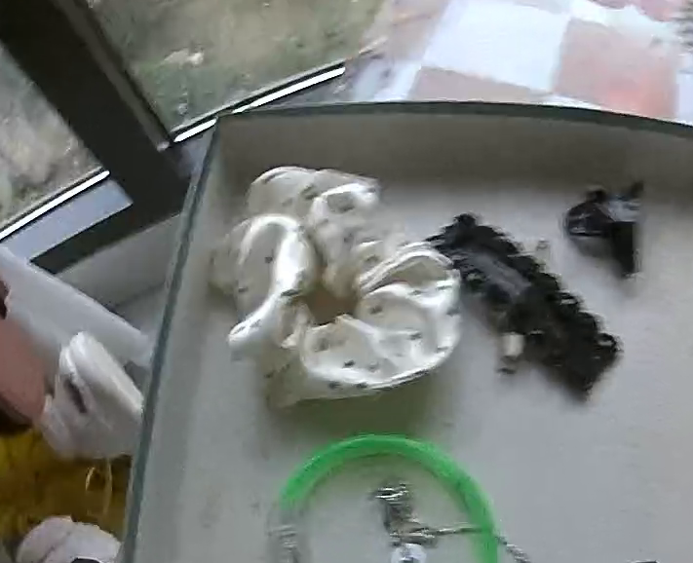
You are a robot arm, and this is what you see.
The nearer to the camera, of the point at (x=193, y=396) and the point at (x=109, y=257), is the point at (x=193, y=396).
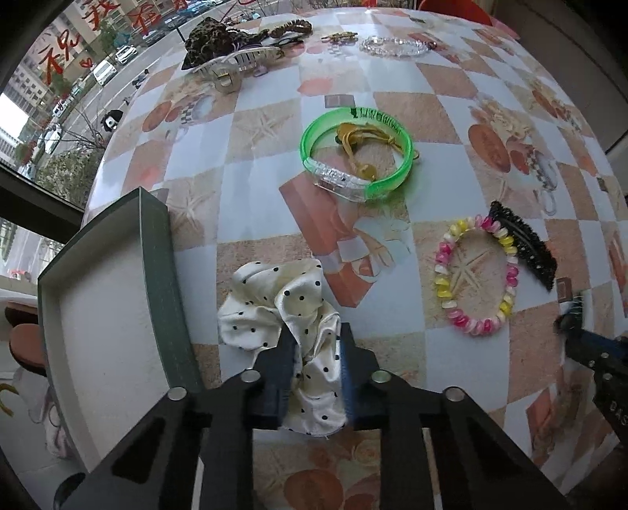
The nearer to the camera, of the point at (x=443, y=96) and the point at (x=444, y=270), is the point at (x=444, y=270).
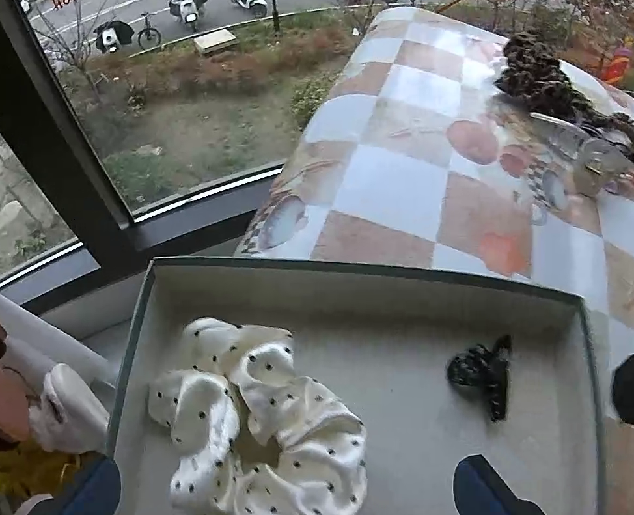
The nearer to the camera, of the point at (x=472, y=439) and the point at (x=82, y=305), is the point at (x=472, y=439).
